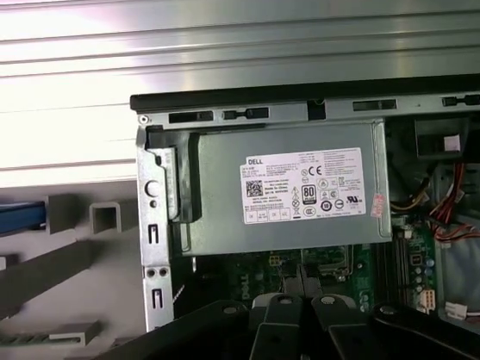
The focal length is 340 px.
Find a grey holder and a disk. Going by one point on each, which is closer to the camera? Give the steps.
Grey holder: at (76, 333), depth ≈ 33.6 cm
Disk: at (17, 215), depth ≈ 29.4 cm
Comparison: 29.4 < 33.6
Closer: disk
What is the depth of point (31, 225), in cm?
31.1
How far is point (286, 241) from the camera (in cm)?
21.5
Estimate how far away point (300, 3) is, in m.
0.38
